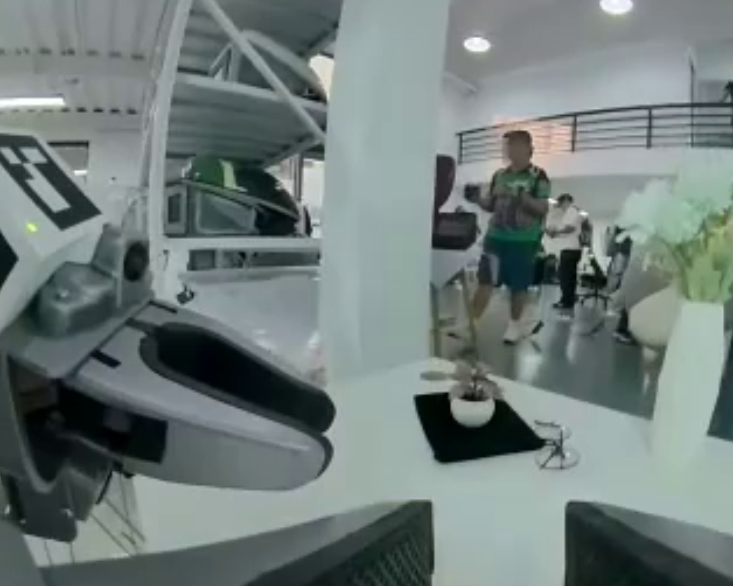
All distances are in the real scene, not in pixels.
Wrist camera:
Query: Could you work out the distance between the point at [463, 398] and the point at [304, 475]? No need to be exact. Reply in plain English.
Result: Straight-line distance, the point at [463, 398] to the point at [304, 475]: 0.35 meters.
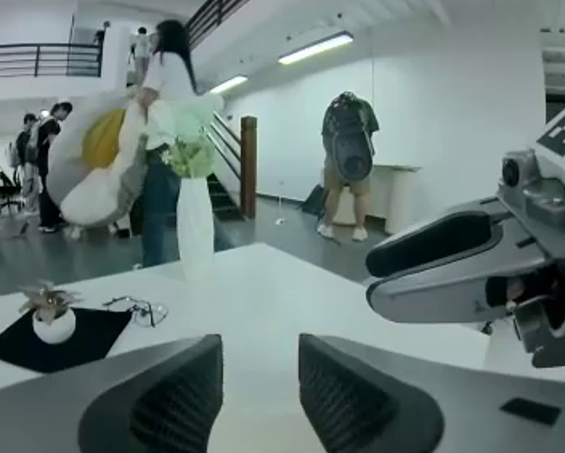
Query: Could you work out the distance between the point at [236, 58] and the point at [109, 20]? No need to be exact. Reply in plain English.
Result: Straight-line distance, the point at [236, 58] to the point at [109, 20]: 3.70 meters.
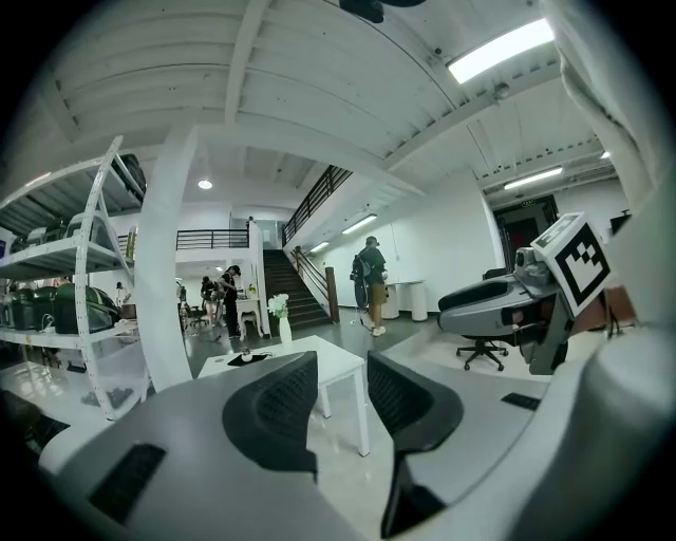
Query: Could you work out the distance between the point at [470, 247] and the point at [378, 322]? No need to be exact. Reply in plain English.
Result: Straight-line distance, the point at [470, 247] to the point at [378, 322]: 2.00 meters.
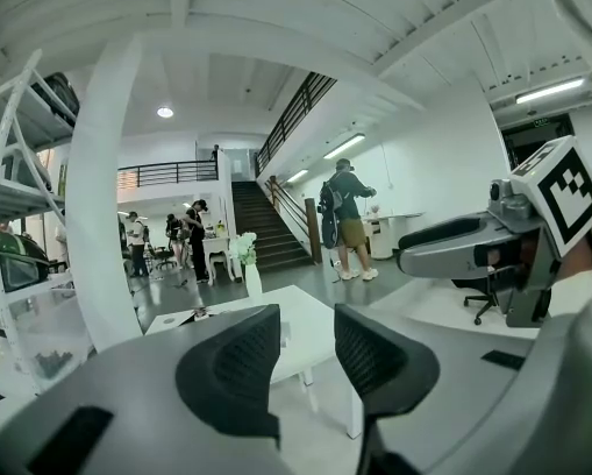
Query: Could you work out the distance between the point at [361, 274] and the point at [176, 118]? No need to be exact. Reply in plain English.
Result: Straight-line distance, the point at [361, 274] to the point at [176, 118]: 7.03 meters.
